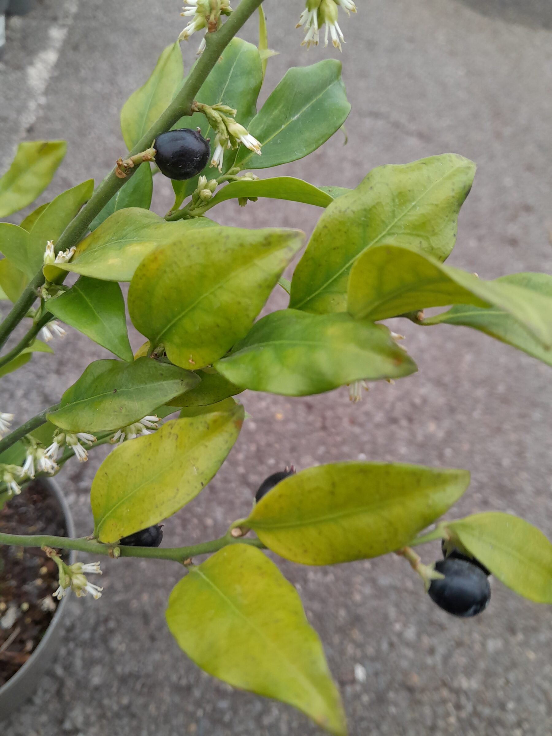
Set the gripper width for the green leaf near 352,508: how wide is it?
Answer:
0.014 m.
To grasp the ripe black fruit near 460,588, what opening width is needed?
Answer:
0.009 m.
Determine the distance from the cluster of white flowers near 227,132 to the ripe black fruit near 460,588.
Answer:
0.083 m.
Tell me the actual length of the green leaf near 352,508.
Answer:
0.032 m.
